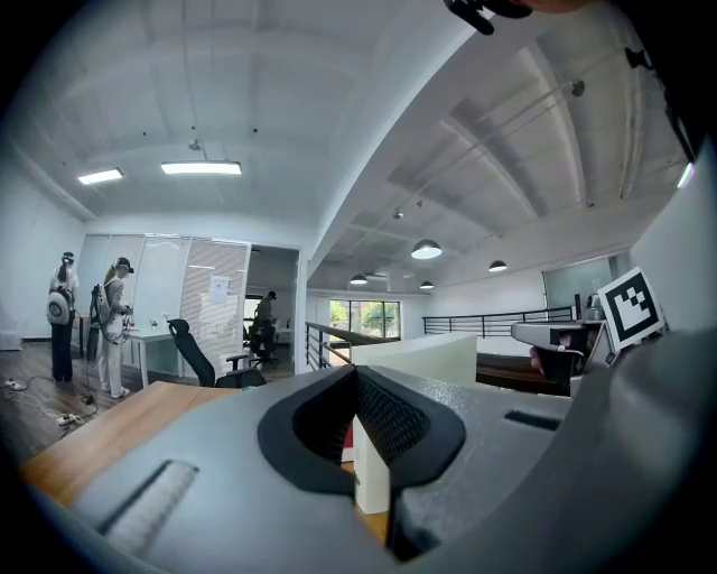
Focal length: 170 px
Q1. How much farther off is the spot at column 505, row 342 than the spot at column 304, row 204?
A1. My estimate is 3.7 ft.

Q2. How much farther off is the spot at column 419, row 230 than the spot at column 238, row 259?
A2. My estimate is 6.4 ft.

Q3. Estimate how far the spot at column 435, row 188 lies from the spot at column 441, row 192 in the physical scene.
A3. Around 0.7 ft, point to point.

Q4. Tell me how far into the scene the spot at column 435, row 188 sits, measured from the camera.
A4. The spot at column 435, row 188 sits about 10.0 ft away.

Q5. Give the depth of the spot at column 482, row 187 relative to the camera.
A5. Depth: 9.2 ft.

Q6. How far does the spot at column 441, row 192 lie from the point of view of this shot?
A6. It's about 10.3 ft away.

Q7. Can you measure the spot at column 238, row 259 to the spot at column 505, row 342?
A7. It comes to 24.5 ft.

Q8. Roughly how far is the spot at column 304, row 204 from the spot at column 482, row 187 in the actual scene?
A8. Roughly 12.4 ft.

